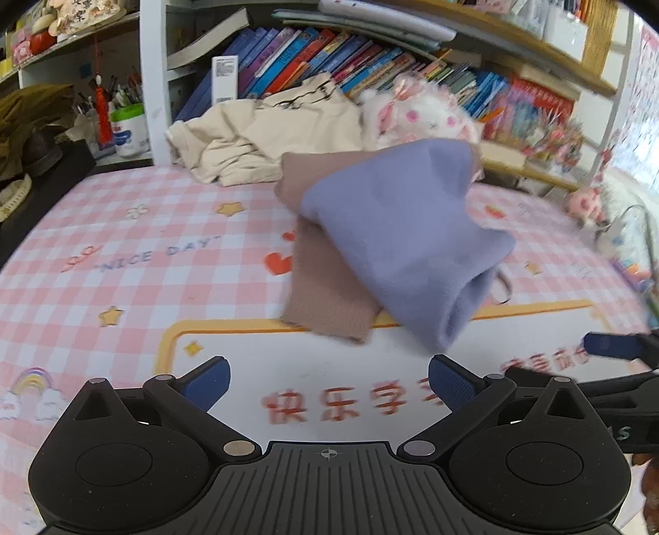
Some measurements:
Estimate depth: pixel [361, 325].
240 mm
Estimate depth: pixel [587, 312].
290 mm
Estimate depth: pixel [293, 350].
228 mm
